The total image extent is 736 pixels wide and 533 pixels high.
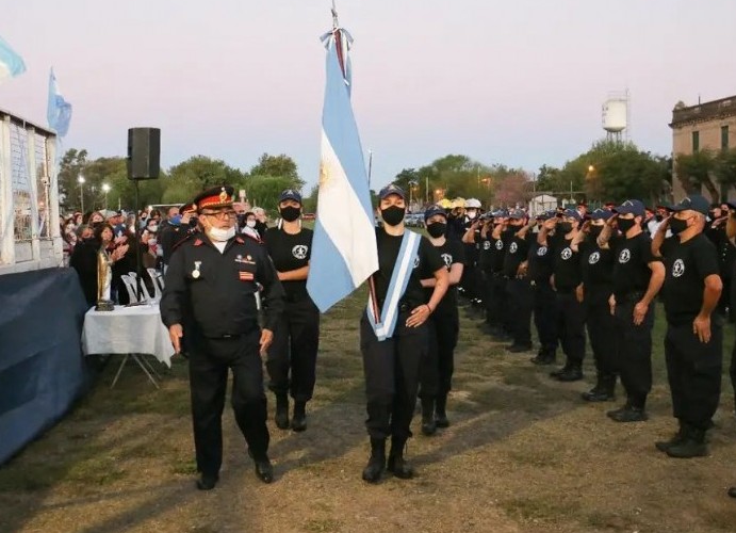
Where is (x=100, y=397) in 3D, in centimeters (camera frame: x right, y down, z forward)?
(-263, 128, 790)

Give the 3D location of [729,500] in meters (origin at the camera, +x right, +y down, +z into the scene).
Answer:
(2.24, 1.45, 5.04)

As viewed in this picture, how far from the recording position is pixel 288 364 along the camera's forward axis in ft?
22.5

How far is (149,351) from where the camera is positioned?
7972 mm

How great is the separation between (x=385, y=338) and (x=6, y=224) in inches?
143

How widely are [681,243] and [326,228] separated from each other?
2677mm

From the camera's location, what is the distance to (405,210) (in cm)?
557

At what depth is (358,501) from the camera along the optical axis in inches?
199

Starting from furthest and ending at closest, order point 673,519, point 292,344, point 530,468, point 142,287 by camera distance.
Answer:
1. point 142,287
2. point 292,344
3. point 530,468
4. point 673,519

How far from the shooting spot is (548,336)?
9.62 m

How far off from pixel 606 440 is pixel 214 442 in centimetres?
308

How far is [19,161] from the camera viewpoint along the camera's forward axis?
7479mm

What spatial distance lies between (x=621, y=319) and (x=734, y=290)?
6.27 ft

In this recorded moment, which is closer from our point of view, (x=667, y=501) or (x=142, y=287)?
(x=667, y=501)

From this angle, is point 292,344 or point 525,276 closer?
point 292,344

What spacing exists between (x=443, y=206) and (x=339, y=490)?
3.61 meters

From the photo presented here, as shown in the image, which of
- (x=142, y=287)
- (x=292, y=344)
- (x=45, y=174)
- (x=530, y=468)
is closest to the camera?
(x=530, y=468)

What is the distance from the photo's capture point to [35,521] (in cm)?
473

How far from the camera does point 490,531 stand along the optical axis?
454 centimetres

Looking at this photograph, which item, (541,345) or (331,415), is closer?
(331,415)

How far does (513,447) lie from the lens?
624 centimetres

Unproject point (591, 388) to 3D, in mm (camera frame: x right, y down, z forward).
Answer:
(2272, 1240, 8235)

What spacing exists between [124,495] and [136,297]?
5029 mm
